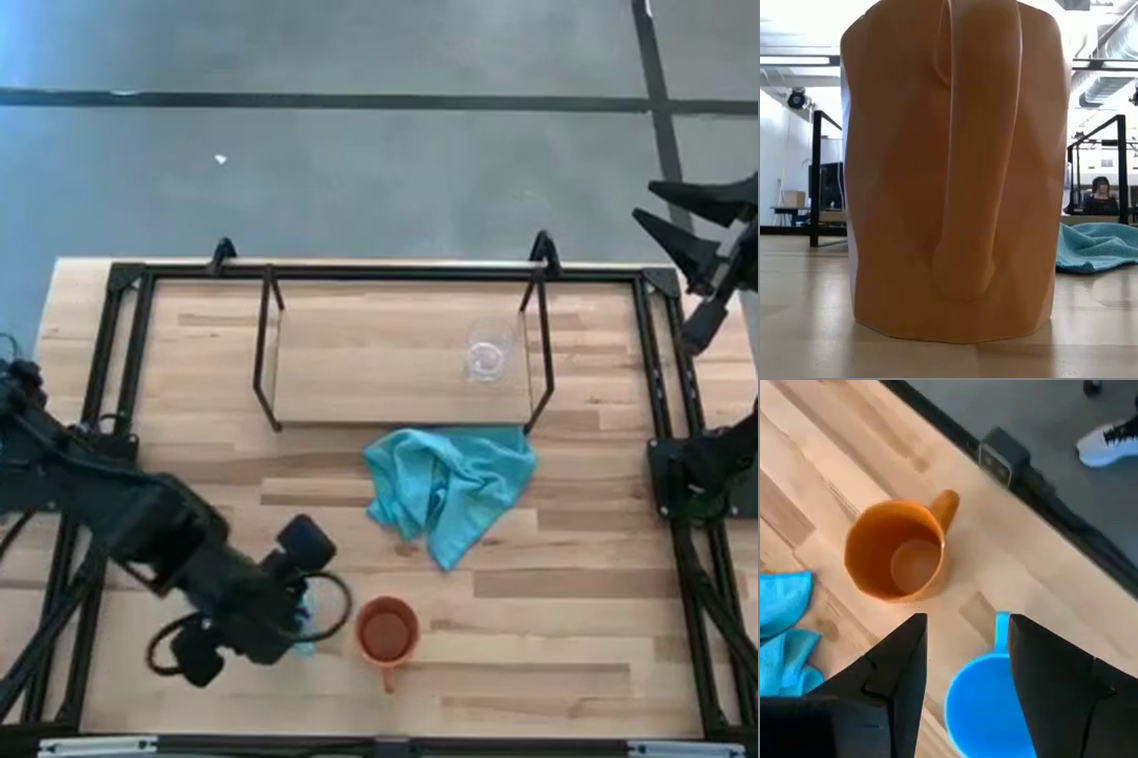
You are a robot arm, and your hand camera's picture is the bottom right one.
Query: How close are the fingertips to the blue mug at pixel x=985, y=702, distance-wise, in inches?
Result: approx 7 in
